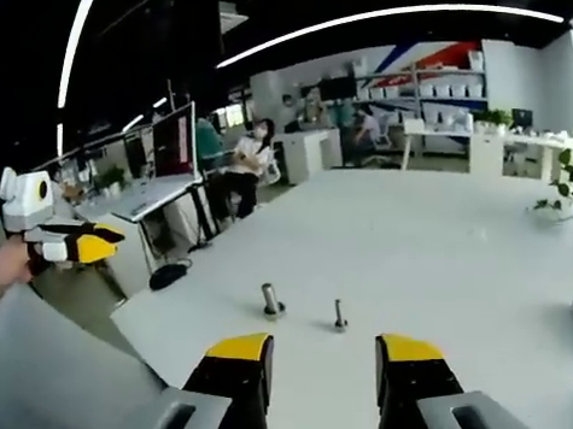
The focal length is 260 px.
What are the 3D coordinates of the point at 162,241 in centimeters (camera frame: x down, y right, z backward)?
(27.0, -131.6, -246.6)

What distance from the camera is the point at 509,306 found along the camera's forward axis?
27.1 cm

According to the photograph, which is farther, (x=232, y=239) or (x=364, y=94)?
(x=364, y=94)

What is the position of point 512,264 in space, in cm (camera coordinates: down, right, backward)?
(9.5, 44.1, -35.2)

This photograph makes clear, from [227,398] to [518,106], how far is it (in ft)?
18.505

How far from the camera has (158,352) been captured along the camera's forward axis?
0.355 meters

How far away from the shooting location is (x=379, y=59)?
4.670 m

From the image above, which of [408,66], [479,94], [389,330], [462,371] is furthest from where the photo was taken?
[408,66]

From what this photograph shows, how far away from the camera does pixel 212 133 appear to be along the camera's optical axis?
7.066ft

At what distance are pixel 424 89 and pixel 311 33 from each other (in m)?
2.717

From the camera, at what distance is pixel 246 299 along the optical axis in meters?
0.461

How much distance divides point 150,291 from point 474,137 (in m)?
3.025

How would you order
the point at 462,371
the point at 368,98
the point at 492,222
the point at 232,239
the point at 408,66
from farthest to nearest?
the point at 368,98 → the point at 408,66 → the point at 232,239 → the point at 492,222 → the point at 462,371

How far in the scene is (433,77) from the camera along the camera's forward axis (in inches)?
159.56

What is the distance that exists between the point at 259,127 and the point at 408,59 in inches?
157.08

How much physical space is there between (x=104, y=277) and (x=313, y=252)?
2.817 metres

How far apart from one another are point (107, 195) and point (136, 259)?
1.402 m

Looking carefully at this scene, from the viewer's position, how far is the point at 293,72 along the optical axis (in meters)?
5.814

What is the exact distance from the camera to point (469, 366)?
0.711ft

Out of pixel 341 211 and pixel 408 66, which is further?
pixel 408 66

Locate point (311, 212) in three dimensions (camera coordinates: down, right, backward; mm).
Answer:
(-6, 79, -798)

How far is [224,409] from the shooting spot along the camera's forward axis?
5.4cm

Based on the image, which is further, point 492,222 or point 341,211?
point 341,211
